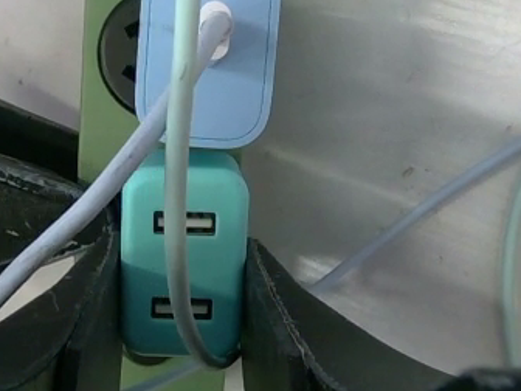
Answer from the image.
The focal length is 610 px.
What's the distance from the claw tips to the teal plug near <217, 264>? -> 17 mm, roughly.
